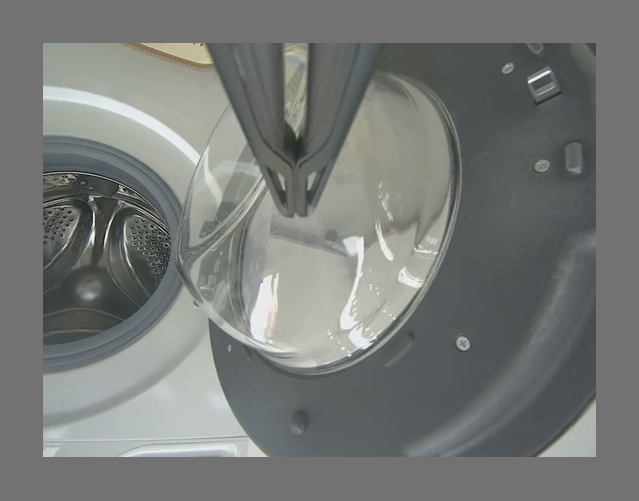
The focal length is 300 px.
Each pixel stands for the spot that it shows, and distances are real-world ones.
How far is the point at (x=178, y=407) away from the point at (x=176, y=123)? 447 mm.
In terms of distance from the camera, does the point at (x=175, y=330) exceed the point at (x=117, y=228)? Nope.
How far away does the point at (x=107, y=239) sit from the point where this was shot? 676 mm.
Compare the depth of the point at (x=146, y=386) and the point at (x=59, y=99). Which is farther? The point at (x=59, y=99).
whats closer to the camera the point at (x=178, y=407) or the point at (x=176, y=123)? The point at (x=178, y=407).
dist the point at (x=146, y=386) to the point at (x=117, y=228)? 476 mm.
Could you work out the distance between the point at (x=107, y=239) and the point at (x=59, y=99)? 347 mm.
